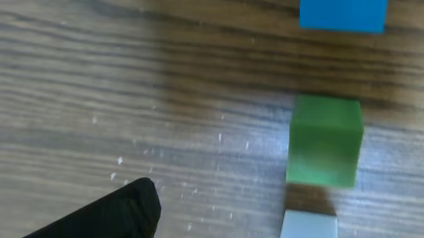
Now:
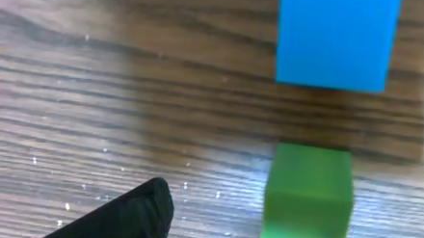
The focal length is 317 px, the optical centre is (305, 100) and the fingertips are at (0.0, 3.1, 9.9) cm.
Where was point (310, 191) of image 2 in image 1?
[328, 123]
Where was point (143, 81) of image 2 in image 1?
[187, 45]
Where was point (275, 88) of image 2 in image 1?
[294, 46]
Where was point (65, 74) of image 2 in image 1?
[122, 42]
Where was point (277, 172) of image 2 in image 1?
[299, 112]
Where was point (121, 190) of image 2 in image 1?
[166, 144]
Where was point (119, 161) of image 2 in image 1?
[165, 117]
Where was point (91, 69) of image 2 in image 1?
[143, 37]
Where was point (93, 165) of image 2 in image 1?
[143, 121]
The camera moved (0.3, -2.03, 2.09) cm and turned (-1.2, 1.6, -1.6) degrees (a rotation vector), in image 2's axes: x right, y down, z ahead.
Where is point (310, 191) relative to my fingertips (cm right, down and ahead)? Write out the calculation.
Same point in image 1: (328, 123)
Lens distortion: small
Without the rotation = (328, 123) rotated by (1.2, -1.6, 1.6) degrees = (319, 117)
Disparity in y = 117 - 191 = -74 px
Pixels from centre = 117 - 100 = 17 px
Depth = (focal length × move down - pixels from centre × move ahead) / disparity = (317 × (-2.03) - 17 × 2.09) / (-74) = (-643.51 - 35.53) / (-74) = -679.04 / (-74) = 9.2 cm
Right of the camera = (x - centre x) × depth / focal length = (310 - 305) × 9.2 / 317 = 0.1 cm
Down from the camera = (y - centre y) × depth / focal length = (191 - 100) × 9.2 / 317 = 2.6 cm
From the fingertips = (right, down, depth) - fingertips = (0.1, 2.6, 9.2) - (0.0, 3.1, 9.9) = (0.1, -0.5, -0.7) cm
Would closing now pinch that exact spot? yes
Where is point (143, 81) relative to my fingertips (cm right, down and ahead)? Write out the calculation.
Same point in image 1: (187, 45)
Lens distortion: small
Without the rotation = (187, 45) rotated by (1.2, -1.6, 1.6) degrees = (178, 34)
Disparity in y = 34 - 81 = -47 px
Pixels from centre = 34 - 100 = -66 px
Depth = (focal length × move down - pixels from centre × move ahead) / disparity = (317 × (-2.03) - (-66) × 2.09) / (-47) = (-643.51 - (-137.94)) / (-47) = -505.57 / (-47) = 10.8 cm
Right of the camera = (x - centre x) × depth / focal length = (143 - 305) × 10.8 / 317 = -5.5 cm
Down from the camera = (y - centre y) × depth / focal length = (81 - 100) × 10.8 / 317 = -0.6 cm
From the fingertips = (right, down, depth) - fingertips = (-5.5, -0.6, 10.8) - (0.0, 3.1, 9.9) = (-5.5, -3.7, 0.9) cm
Would closing now pinch that exact spot? no
